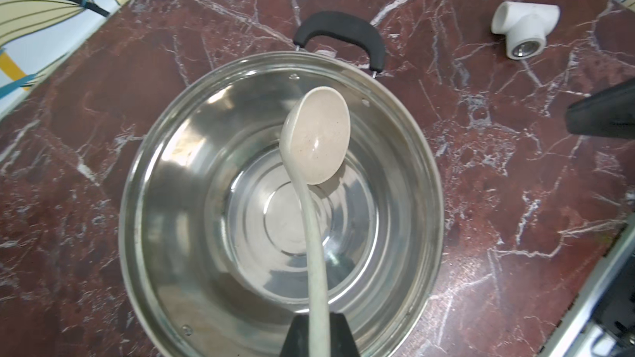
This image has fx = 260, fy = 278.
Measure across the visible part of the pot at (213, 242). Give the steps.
True span ~ 25.8 cm
Opposite edges: (125, 287), (431, 154)
Span in pixels = sqrt((431 - 125)**2 + (287 - 154)**2) = 334 px
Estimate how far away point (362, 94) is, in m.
0.238
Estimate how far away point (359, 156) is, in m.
0.307
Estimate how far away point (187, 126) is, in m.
0.243
